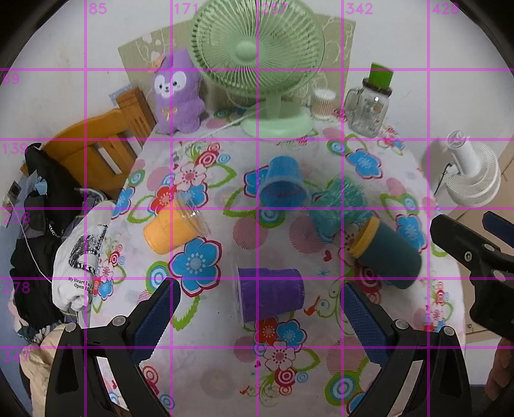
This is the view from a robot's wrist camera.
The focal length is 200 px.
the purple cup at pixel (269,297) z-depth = 19.7 cm
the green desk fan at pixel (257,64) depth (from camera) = 21.8 cm
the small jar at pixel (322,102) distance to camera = 39.5 cm
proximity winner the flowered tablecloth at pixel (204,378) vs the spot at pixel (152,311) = the spot at pixel (152,311)
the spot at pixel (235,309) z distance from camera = 24.8 cm
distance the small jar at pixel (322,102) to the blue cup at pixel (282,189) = 27.2 cm
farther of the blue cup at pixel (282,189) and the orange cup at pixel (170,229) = the blue cup
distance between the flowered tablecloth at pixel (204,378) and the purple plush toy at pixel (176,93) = 54.4 cm
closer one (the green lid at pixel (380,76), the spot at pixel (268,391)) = the spot at pixel (268,391)
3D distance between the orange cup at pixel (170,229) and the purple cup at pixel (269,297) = 15.8 cm
